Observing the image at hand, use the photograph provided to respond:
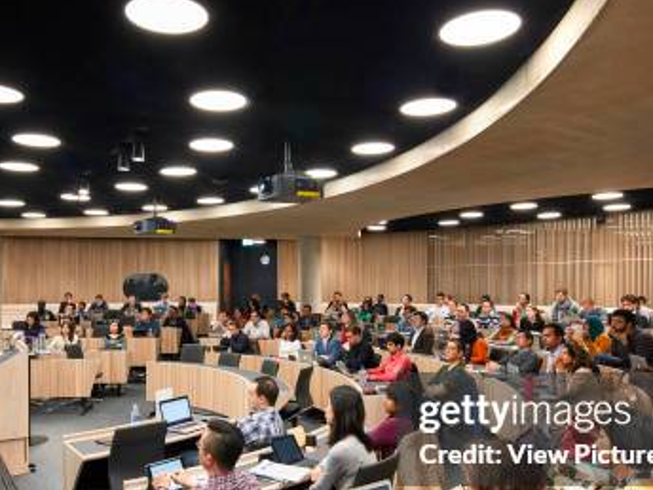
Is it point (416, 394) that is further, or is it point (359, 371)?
point (359, 371)

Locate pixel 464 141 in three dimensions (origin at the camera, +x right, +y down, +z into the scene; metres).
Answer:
(1.34, -1.00, 6.06)

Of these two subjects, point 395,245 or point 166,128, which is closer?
point 166,128

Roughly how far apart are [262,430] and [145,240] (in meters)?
15.8

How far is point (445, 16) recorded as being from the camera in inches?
144

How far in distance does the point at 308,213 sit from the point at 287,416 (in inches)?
217

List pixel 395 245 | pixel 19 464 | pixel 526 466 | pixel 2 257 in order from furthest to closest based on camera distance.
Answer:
pixel 395 245
pixel 2 257
pixel 19 464
pixel 526 466

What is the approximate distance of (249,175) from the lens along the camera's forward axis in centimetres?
899

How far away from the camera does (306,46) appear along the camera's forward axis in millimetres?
4072

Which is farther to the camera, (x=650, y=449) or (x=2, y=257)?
(x=2, y=257)

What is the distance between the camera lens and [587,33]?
336 cm

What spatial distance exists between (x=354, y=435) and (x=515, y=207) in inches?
432

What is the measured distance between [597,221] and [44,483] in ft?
46.4

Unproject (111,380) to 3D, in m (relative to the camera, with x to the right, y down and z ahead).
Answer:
(-3.89, 2.45, 10.35)

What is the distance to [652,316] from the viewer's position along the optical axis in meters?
12.7

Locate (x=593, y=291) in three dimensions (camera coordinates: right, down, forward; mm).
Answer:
(6785, 1238, 15587)

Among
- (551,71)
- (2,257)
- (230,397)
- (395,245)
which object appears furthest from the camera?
(395,245)

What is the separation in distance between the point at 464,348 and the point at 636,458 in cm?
523

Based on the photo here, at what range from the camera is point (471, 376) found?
6837mm

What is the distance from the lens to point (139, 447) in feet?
13.7

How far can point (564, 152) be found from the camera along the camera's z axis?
6.38m

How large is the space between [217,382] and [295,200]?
3.30 meters

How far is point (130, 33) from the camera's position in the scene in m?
3.77
